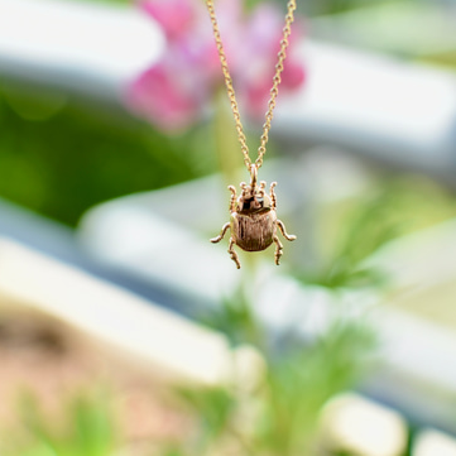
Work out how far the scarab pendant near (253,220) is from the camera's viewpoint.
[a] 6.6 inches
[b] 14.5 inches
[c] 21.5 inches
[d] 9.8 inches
[d] 9.8 inches
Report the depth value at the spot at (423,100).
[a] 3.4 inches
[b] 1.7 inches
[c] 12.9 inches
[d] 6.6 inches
[c] 12.9 inches
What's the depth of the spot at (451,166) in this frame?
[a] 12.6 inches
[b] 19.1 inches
[a] 12.6 inches
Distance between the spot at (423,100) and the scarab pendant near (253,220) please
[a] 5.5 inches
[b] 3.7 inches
[b] 3.7 inches
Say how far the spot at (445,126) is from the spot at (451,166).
0.4 inches.
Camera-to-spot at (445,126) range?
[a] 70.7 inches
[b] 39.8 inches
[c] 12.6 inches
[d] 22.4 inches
[c] 12.6 inches
